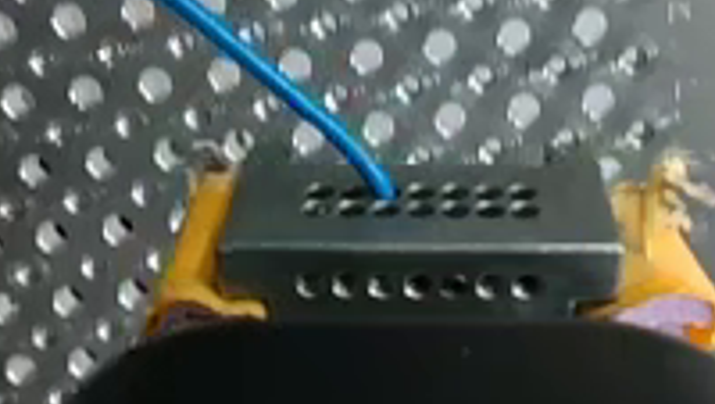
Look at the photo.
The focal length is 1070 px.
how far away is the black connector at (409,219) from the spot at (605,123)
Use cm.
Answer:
I get 17.8 cm.
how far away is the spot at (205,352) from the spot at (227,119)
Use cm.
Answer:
I get 21.6 cm.
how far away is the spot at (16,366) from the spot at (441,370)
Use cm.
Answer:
I get 27.7 cm.
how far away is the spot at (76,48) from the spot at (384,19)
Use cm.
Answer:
I get 8.6 cm.
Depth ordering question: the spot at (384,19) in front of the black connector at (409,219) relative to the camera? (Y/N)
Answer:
N
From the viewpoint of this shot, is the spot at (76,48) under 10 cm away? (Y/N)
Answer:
N
